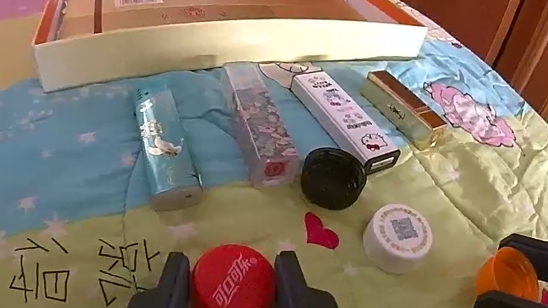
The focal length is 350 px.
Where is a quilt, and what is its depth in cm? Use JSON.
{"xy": [6, 171], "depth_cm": 14.8}
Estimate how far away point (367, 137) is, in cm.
17.5
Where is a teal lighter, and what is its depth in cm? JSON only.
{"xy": [168, 148], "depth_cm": 15.8}
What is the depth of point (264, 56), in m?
0.231
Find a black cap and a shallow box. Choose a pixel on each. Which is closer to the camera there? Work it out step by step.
Black cap: pixel (334, 177), depth: about 15.5 cm
Shallow box: pixel (225, 51), depth: about 21.8 cm
Compare the depths: 15.5 < 21.8
Answer: black cap
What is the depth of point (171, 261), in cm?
11.3
